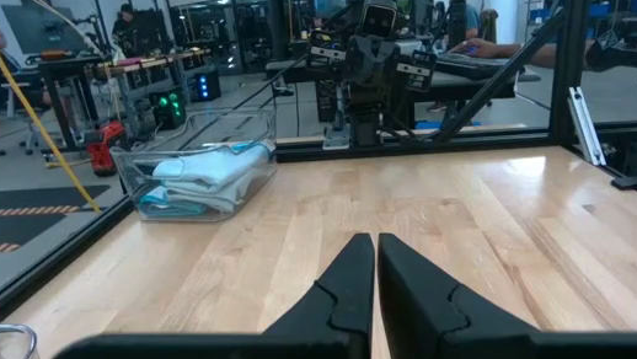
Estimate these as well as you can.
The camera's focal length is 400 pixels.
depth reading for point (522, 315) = 326 millimetres
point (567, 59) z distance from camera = 661 millimetres
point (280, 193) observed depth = 636 millimetres
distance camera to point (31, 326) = 389 millimetres
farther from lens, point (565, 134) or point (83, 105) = point (83, 105)
